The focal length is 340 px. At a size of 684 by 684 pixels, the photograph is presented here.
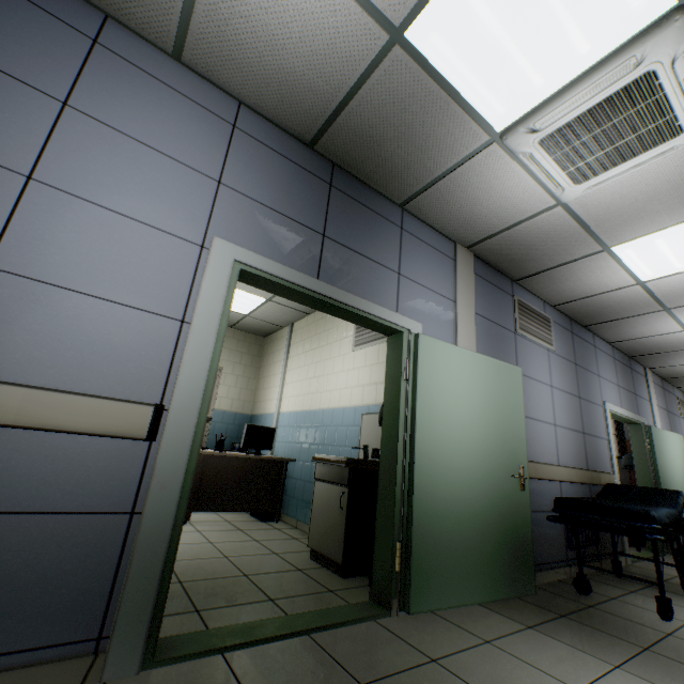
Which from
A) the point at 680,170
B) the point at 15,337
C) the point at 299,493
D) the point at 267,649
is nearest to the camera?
the point at 15,337

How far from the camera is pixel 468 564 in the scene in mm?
2648

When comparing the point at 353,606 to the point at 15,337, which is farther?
the point at 353,606

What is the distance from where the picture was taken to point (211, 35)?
2.05m

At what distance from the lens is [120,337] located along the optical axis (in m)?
1.74

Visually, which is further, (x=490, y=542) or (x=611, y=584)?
(x=611, y=584)

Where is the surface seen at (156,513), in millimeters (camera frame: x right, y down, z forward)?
(-896, 829, 1652)

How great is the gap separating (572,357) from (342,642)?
4740mm

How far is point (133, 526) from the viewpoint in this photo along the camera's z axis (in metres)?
1.61

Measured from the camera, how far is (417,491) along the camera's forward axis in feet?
8.38

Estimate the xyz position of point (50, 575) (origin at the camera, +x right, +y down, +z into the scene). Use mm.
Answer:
(-1212, 972, 1423)

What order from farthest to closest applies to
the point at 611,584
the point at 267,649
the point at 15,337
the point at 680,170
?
1. the point at 611,584
2. the point at 680,170
3. the point at 267,649
4. the point at 15,337

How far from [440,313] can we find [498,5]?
84.6 inches

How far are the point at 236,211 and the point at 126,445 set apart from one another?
1.53m

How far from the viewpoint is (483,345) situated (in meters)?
3.66

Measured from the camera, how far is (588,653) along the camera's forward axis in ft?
6.90

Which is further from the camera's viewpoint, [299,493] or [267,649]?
[299,493]

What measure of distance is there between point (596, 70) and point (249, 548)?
4.67m

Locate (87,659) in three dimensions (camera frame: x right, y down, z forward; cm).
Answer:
(-106, 132, 142)

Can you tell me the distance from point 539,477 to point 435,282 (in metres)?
2.39

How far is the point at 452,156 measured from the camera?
267cm

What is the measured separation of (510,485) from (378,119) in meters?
3.22

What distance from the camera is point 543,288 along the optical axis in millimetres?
4395
